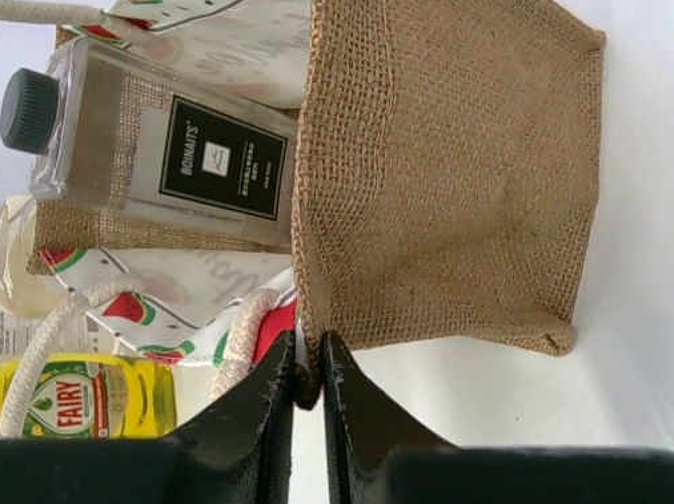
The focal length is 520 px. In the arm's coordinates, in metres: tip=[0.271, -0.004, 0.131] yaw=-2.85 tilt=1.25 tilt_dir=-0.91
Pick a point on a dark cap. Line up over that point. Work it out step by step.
Dark cap: at (31, 100)
Going straight down, the gripper lands at: (515, 353)
Gap right in the image ≈ -0.117 m
Gap up in the image ≈ 0.103 m
Image right, in the arm's axes = (cos(yaw), sin(yaw)) = (cos(-2.85), sin(-2.85)) = (-0.958, -0.287)
Image up, in the arm's axes = (-sin(yaw), cos(yaw)) = (0.287, -0.958)
Move = gap right × image right + gap up × image up = -0.117 × (-0.958, -0.287) + 0.103 × (0.287, -0.958) = (0.142, -0.065) m
Target = tip + move = (0.271, -0.004) + (0.142, -0.065) = (0.413, -0.069) m
Length of the move = √(0.142² + (-0.065)²) = 0.156 m
Lined up already (within 0.02 m)? 0.156 ≥ 0.02, so no
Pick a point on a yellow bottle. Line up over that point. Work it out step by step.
Yellow bottle: at (89, 395)
Going straight down, the gripper lands at: (515, 353)
Gap right in the image ≈ -0.318 m
Gap up in the image ≈ -0.024 m
Image right, in the arm's axes = (cos(yaw), sin(yaw)) = (cos(-2.85), sin(-2.85)) = (-0.958, -0.287)
Image up, in the arm's axes = (-sin(yaw), cos(yaw)) = (0.287, -0.958)
Move = gap right × image right + gap up × image up = -0.318 × (-0.958, -0.287) + (-0.024) × (0.287, -0.958) = (0.298, 0.114) m
Target = tip + move = (0.271, -0.004) + (0.298, 0.114) = (0.569, 0.110) m
Length of the move = √(0.298² + 0.114²) = 0.319 m
Lined up already (within 0.02 m)? 0.319 ≥ 0.02, so no
